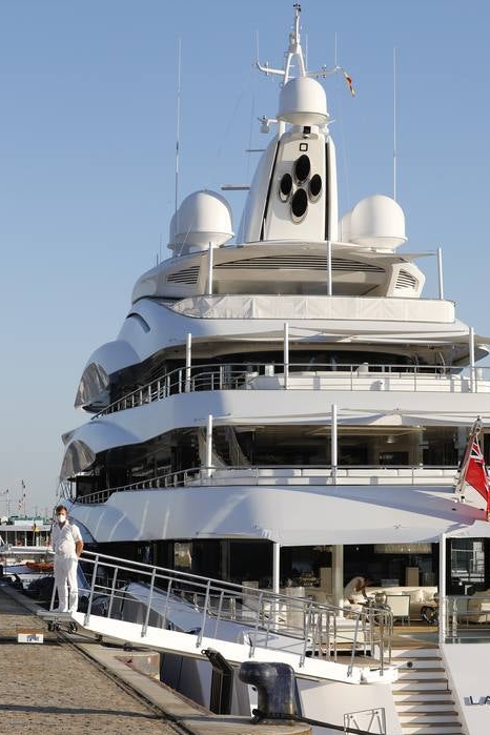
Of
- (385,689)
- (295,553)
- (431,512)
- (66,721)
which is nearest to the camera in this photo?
(66,721)

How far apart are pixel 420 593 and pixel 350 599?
2.67 m

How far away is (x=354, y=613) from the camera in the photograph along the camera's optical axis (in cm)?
1756

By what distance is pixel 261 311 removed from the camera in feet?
90.6

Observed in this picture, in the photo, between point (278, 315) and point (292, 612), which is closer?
point (292, 612)

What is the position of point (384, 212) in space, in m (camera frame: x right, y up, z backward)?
(3.94, 4.37, -35.51)

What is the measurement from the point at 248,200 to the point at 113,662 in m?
21.9

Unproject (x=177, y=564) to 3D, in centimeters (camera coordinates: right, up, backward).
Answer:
(-148, -430, -2714)

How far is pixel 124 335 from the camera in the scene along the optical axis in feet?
107

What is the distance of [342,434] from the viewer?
2650cm

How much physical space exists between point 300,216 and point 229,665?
2025 cm

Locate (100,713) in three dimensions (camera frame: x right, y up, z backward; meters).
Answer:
(-1.38, -3.31, -11.84)

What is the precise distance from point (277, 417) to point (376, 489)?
10.3ft

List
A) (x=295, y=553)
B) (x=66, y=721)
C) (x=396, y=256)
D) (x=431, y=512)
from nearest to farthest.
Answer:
(x=66, y=721)
(x=431, y=512)
(x=295, y=553)
(x=396, y=256)

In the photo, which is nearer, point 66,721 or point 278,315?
point 66,721

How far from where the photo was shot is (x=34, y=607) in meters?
27.4

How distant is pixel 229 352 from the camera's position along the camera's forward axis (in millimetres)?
27879

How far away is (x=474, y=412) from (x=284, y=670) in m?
12.7

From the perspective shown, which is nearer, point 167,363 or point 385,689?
point 385,689

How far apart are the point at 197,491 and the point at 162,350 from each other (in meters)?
6.55

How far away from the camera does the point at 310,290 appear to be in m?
31.9

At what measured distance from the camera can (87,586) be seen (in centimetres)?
3170

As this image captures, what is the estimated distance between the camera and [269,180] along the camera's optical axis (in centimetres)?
3490
